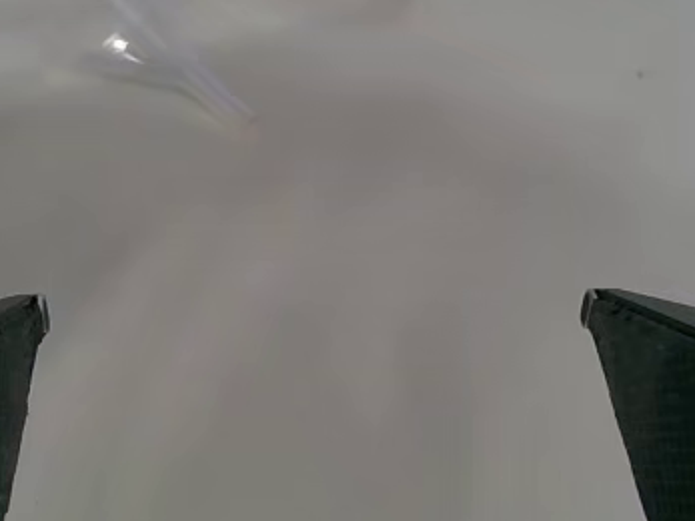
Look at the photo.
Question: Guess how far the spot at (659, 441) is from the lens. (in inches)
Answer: 3.5 inches

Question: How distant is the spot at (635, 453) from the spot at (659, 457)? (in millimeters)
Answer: 6 millimeters

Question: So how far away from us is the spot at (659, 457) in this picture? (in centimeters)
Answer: 8.8 centimeters

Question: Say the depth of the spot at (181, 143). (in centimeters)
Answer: 29.7 centimeters

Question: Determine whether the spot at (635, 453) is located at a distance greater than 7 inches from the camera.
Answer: No

